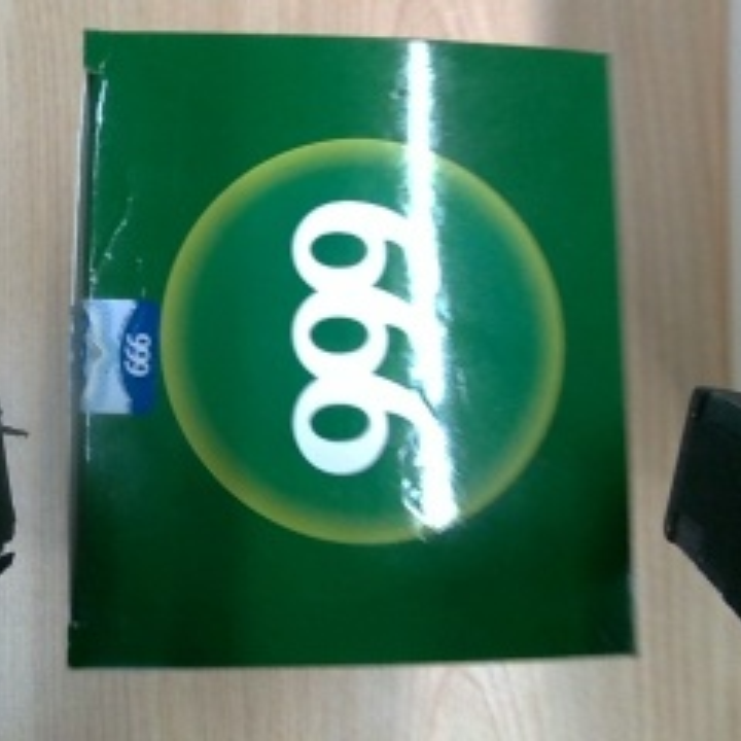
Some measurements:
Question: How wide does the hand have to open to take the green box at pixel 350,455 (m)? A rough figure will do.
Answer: 0.07

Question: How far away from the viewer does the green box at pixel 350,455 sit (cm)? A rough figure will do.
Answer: 9

